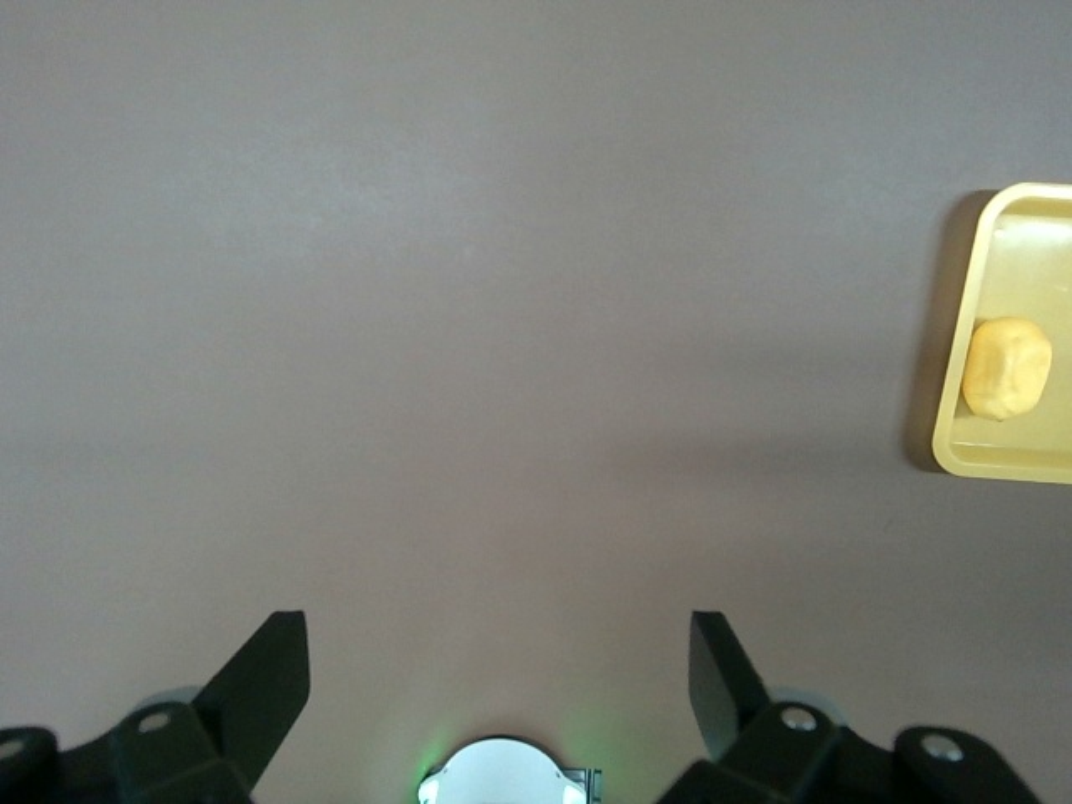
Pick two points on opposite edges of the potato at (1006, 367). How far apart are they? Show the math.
Real size ≈ 9.3 cm
Opposite edges: (996, 421), (1017, 319)
Apparent size = √((1017 − 996)² + (421 − 319)²) = 104 px
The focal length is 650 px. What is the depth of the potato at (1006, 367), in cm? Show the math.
Distance from the camera = focal length × real size ÷ apparent size = 650 × 9.3 ÷ 104 = 58.1 cm
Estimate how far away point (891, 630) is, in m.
0.668
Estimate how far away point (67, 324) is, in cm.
64.8
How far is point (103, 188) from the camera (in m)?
0.615
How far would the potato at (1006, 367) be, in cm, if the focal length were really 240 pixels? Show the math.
Distance from the camera = focal length × real size ÷ apparent size = 240 × 9.3 ÷ 104 = 21.5 cm
